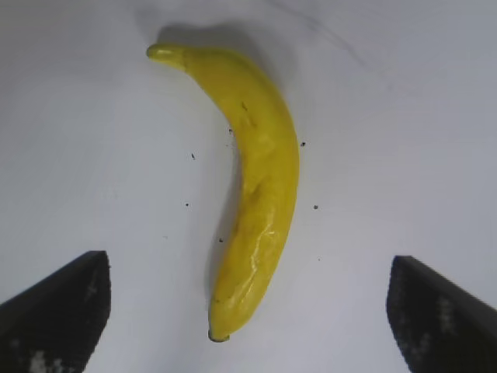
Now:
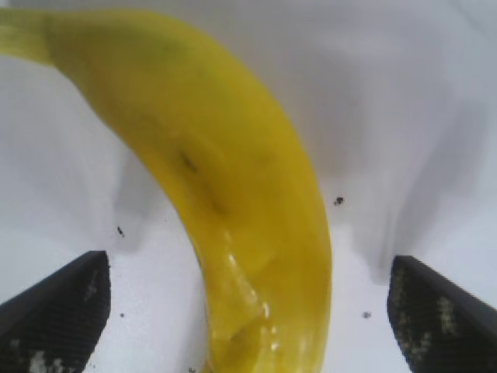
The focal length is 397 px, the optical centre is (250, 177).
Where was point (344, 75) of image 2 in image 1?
[308, 81]
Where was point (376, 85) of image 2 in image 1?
[322, 87]
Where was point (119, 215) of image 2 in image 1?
[190, 147]
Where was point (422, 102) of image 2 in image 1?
[344, 96]
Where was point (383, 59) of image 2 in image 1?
[326, 75]
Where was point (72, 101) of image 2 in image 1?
[175, 86]
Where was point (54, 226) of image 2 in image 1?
[155, 152]
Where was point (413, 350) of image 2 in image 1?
on the gripper
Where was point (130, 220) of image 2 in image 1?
[196, 150]
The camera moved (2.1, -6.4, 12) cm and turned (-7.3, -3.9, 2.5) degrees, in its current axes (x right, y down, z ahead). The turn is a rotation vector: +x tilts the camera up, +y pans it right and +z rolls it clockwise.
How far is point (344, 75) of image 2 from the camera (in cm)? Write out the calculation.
In image 1: (308, 81)
Lens distortion: small
With the camera's turn undone = (308, 81) rotated by (7.3, 3.9, -2.5) degrees = (333, 21)
Disparity in y = 21 − 75 = -54 px
Pixels from centre = 21 − 177 = -156 px
Depth = (focal length × move down − pixels from centre × move ahead) ÷ disparity = (397 × (-6.4) − (-156) × 12) ÷ (-54) = (-2540.8 − (-1872)) ÷ (-54) = -668.8 ÷ (-54) = 12.4 cm
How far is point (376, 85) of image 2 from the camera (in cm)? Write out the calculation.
In image 1: (322, 87)
Lens distortion: small
With the camera's turn undone = (322, 87) rotated by (7.3, 3.9, -2.5) degrees = (348, 26)
Disparity in y = 26 − 85 = -59 px
Pixels from centre = 26 − 177 = -151 px
Depth = (focal length × move down − pixels from centre × move ahead) ÷ disparity = (397 × (-6.4) − (-151) × 12) ÷ (-59) = (-2540.8 − (-1812)) ÷ (-59) = -728.8 ÷ (-59) = 12.4 cm
